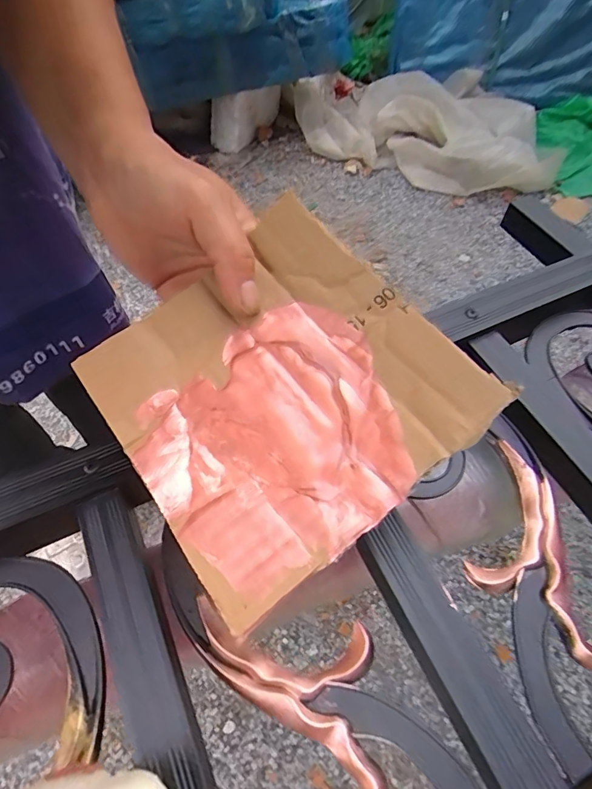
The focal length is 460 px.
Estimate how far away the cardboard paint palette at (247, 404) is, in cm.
22.0
